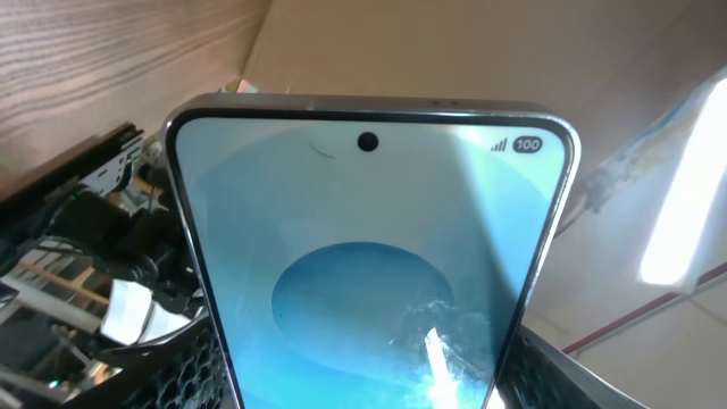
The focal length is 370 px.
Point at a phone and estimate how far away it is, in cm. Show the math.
Position in the image: (369, 205)
Endpoints: (192, 251), (544, 251)
Span in the image = 544 - 192 = 352 px
Physical span ≈ 6.9 cm
Depth = focal length * physical span / span in the image = 370 * 6.9 / 352 = 7.3 cm
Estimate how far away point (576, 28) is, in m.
0.68
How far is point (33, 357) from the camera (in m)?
2.00
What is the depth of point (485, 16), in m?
0.69
